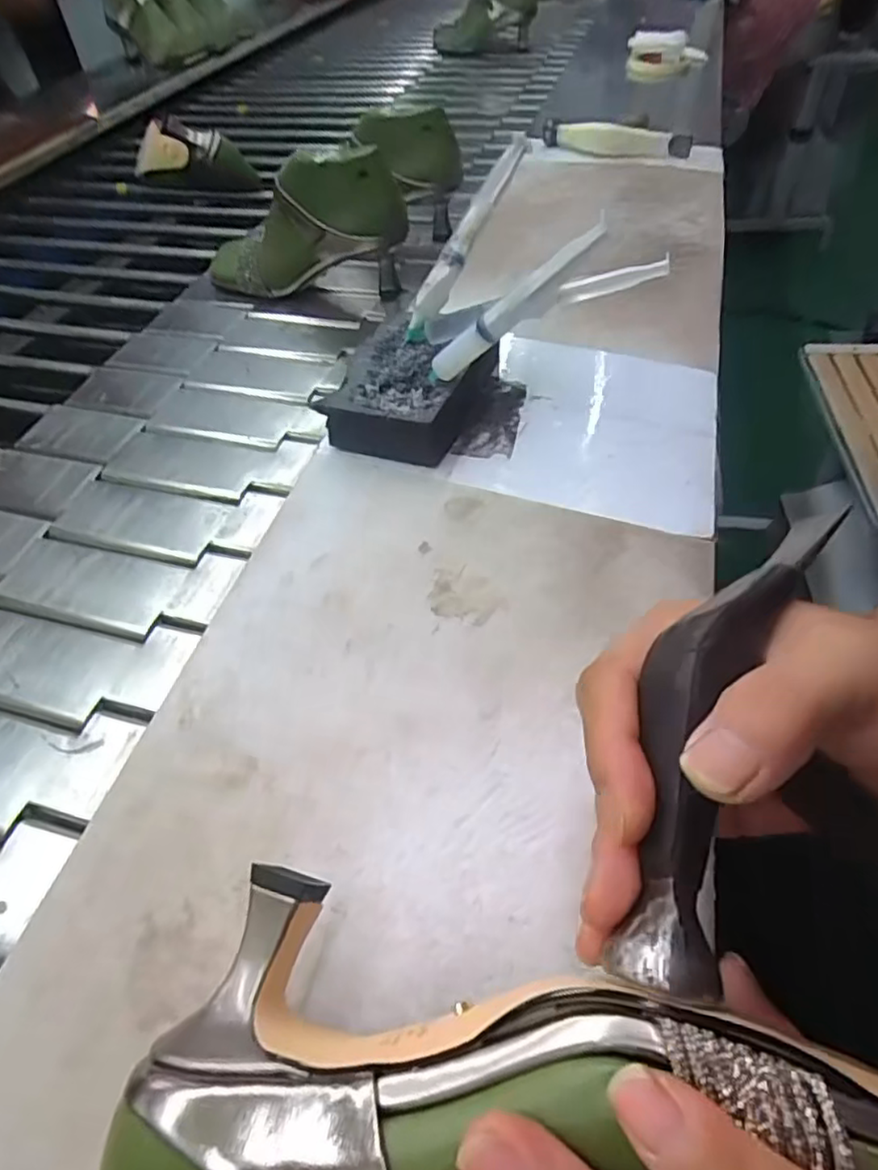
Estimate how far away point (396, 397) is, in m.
0.413
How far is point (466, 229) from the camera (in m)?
0.425
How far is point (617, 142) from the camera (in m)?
0.716
